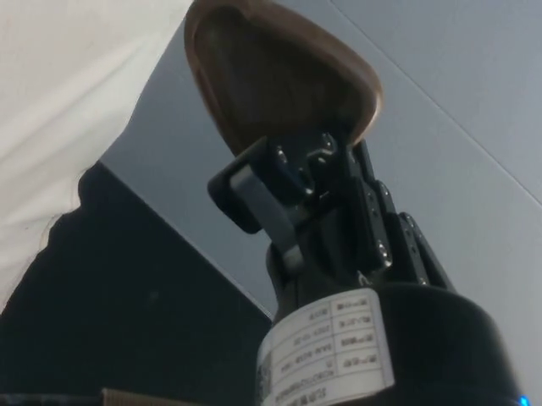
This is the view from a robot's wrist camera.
(1) Estimate the distance from the camera to point column 528, row 131.
1. 1110 mm
2. 446 mm
3. 704 mm
Solution: 1. 1110 mm
(2) Please report the distance between the lens and point column 462, row 57.
1. 2139 mm
2. 1113 mm
Solution: 2. 1113 mm
(3) how far is point column 88, row 331 from point column 30, row 96 in real life
1. 2242 mm
2. 1046 mm
Solution: 2. 1046 mm
(4) Depth estimate for point column 21, row 241, please.
1. 788 mm
2. 363 mm
Solution: 1. 788 mm
